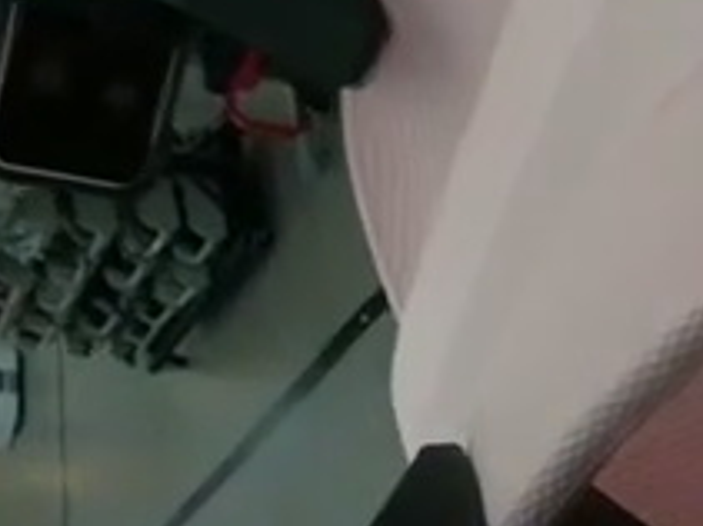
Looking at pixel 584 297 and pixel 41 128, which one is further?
pixel 41 128

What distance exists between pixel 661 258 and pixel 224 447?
3324mm

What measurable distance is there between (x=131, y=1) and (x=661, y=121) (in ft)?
0.384

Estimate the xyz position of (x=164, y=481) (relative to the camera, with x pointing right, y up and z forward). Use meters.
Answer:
(-0.642, -0.756, 3.721)

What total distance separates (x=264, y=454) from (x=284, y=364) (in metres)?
0.270

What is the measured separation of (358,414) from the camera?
2.666 metres

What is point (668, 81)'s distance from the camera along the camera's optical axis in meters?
0.103

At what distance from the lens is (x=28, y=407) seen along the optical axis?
5289 mm

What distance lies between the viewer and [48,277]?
3.277 metres

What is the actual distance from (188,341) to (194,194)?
75.4 cm

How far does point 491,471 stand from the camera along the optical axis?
9.4 cm

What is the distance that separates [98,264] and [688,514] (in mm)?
3207

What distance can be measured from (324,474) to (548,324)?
2.733 metres

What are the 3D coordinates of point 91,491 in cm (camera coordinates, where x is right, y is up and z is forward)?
(-105.7, -93.3, 439.5)

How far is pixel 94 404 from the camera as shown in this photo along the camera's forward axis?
4.478m

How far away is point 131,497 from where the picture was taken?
3.995 meters

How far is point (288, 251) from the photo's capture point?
122.62 inches

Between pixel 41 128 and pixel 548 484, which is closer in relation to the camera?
pixel 548 484

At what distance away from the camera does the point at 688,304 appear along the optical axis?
83 mm

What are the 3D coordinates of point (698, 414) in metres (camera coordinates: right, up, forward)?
(0.045, -0.020, 0.136)
